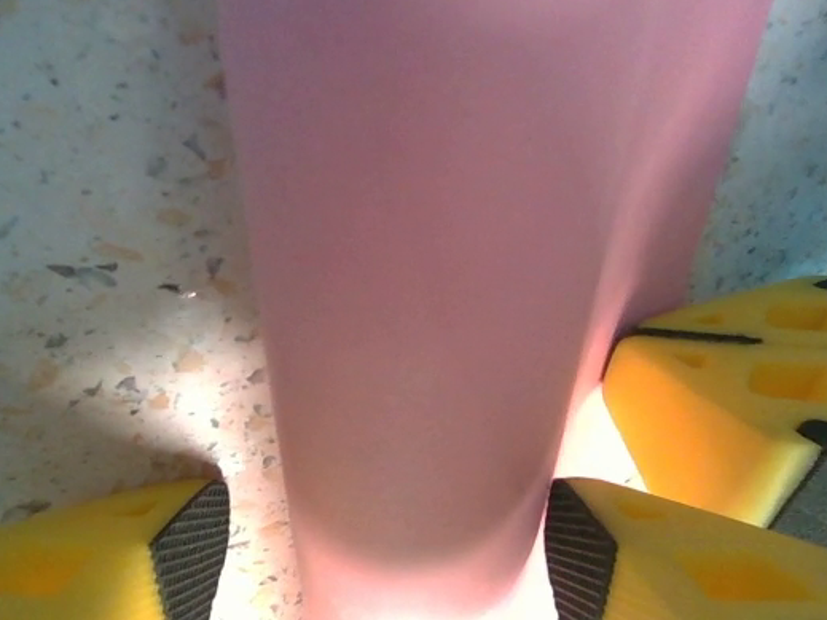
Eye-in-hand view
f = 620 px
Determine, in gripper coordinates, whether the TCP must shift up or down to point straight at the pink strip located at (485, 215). Up.
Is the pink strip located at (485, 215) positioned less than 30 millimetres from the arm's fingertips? No.
